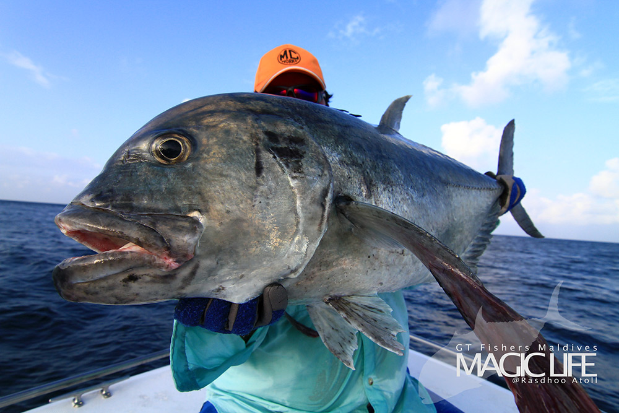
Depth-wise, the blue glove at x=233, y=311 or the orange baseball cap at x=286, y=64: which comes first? The blue glove
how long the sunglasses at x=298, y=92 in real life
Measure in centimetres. 16.3 centimetres
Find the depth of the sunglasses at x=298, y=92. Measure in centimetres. 103.1 centimetres
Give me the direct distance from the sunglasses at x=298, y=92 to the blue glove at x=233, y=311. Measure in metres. 0.687 metres
